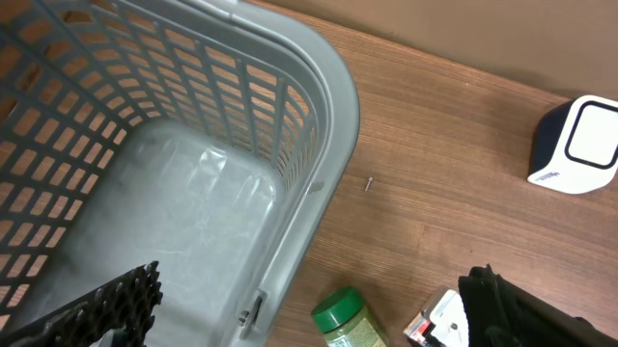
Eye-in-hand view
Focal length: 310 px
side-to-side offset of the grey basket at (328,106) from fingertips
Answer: 1.2 cm right
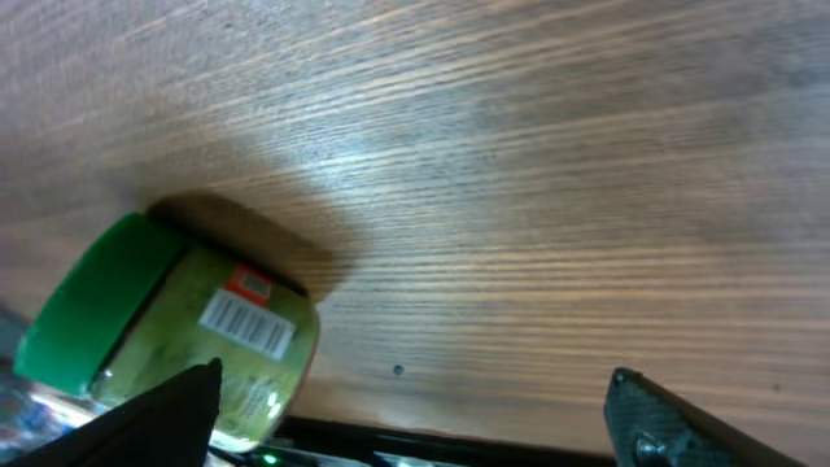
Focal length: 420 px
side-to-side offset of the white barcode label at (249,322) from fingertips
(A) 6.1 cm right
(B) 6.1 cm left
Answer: B
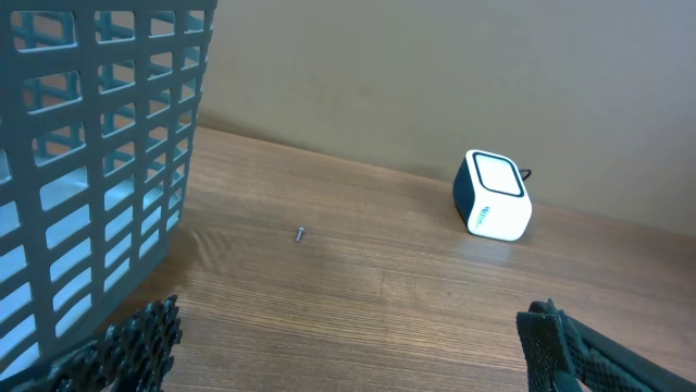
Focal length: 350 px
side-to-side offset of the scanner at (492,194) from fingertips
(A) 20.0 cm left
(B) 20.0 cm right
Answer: B
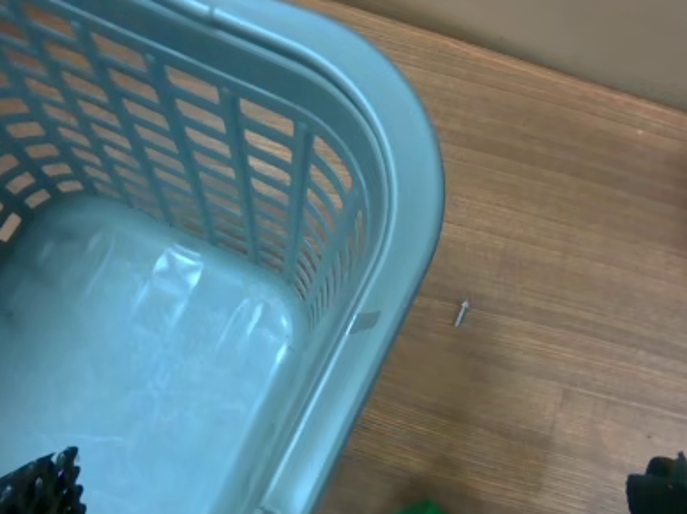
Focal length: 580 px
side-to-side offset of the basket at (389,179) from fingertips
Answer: 1.2 cm right
